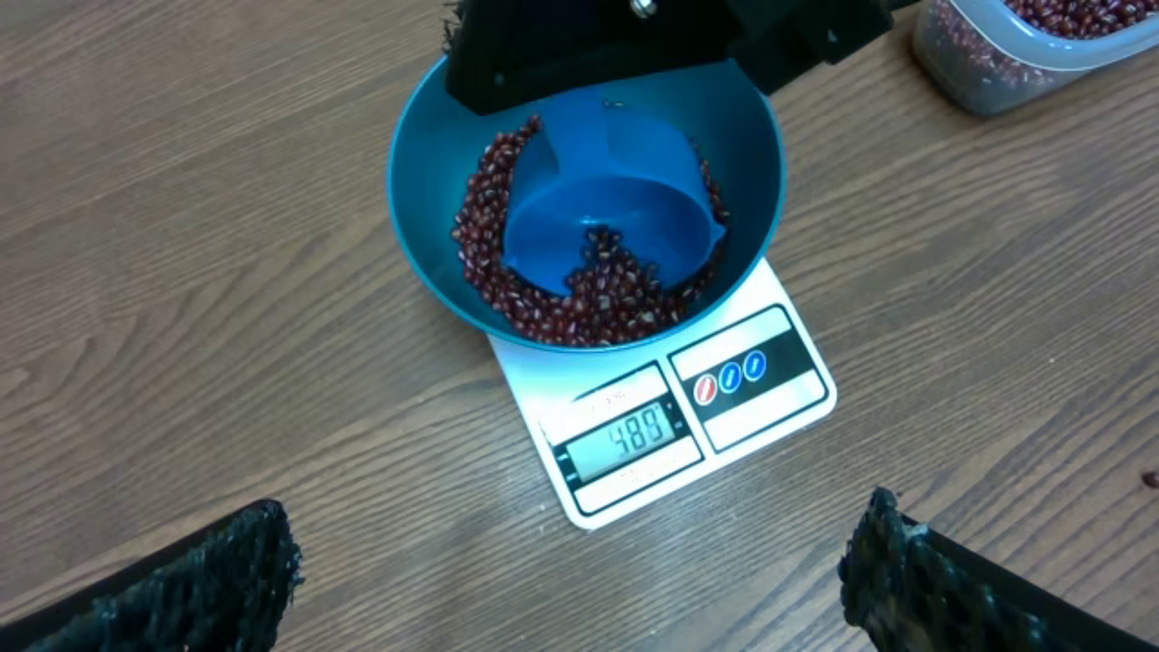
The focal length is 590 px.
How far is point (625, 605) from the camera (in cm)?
28.9
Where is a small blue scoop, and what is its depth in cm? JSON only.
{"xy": [609, 163], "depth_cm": 21.9}
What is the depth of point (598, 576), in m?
0.294
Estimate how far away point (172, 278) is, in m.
0.349
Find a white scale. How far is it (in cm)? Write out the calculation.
Location: (645, 415)
Endpoints: (534, 438), (799, 318)
Apparent span = √((799 − 534)² + (438 − 318)²) = 291 px
Actual span ≈ 15.2 cm
Distance from the camera = focal length × actual span / apparent span = 590 × 15.2 / 291 = 30.8 cm
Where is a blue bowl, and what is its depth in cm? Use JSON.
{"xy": [707, 98], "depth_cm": 28.2}
